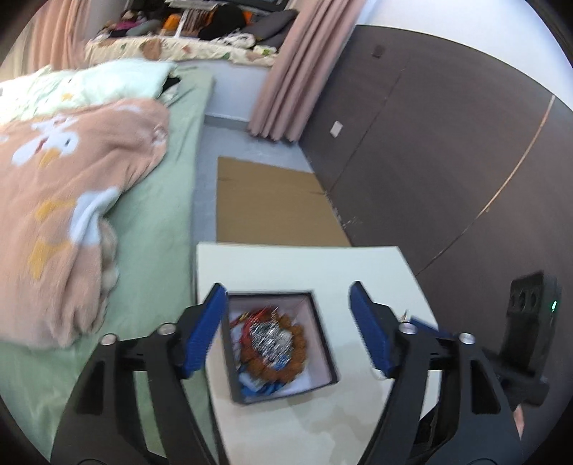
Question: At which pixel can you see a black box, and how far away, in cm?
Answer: (324, 343), 22.1cm

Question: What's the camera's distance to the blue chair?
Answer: Not in the image.

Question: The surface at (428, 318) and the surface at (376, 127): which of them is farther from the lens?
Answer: The surface at (376, 127).

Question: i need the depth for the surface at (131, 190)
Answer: Approximately 32.2cm.

